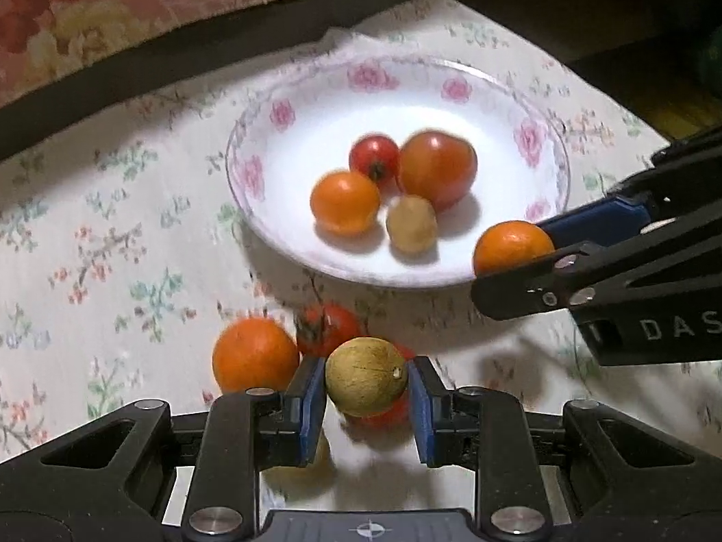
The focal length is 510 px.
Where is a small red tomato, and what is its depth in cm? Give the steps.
Pixel: (323, 326)
Endpoints: (297, 344), (350, 311)
Size in pixels = sqrt((350 - 297)^2 + (344 - 311)^2) = 62 px
True size ≈ 2.5 cm
Distance = focal length * true size / size in pixels = 510 * 2.5 / 62 = 20.6 cm
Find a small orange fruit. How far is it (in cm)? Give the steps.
Pixel: (514, 242)
Endpoints: (473, 255), (545, 233)
Size in pixels = sqrt((545 - 473)^2 + (255 - 233)^2) = 75 px
True size ≈ 2.8 cm
Distance = focal length * true size / size in pixels = 510 * 2.8 / 75 = 19.0 cm
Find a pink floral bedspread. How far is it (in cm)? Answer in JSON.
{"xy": [7, 11], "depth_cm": 23.6}
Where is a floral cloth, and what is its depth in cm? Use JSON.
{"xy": [76, 283], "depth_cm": 24.0}
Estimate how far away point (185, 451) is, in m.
0.096
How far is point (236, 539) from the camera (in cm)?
5.9
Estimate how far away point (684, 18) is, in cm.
75.8
